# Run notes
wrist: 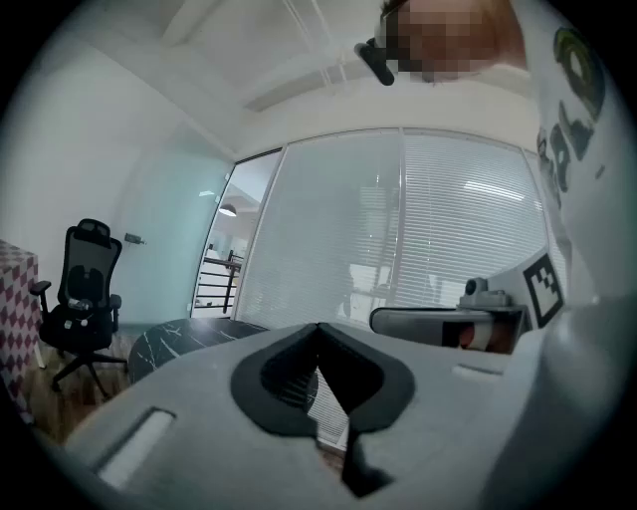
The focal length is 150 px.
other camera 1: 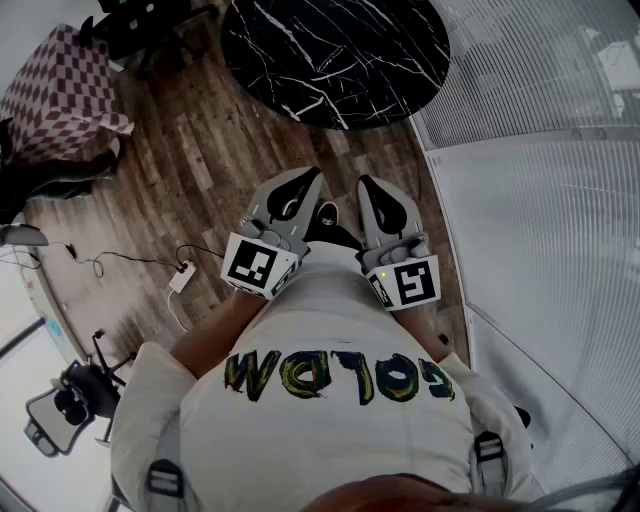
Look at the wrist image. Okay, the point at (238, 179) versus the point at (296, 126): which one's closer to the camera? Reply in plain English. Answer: It's the point at (296, 126).
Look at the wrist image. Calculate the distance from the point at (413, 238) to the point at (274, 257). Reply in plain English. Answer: Estimated: 0.95 metres.
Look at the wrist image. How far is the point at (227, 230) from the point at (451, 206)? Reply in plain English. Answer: Approximately 3.00 metres.
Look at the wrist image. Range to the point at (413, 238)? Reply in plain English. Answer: Estimated at 0.77 metres.
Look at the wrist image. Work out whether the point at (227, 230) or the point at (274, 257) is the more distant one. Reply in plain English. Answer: The point at (227, 230), it's more distant.
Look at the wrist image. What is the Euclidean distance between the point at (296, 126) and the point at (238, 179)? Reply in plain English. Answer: That's roughly 1.32 metres.
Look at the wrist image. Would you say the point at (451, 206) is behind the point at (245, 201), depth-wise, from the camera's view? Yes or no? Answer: No
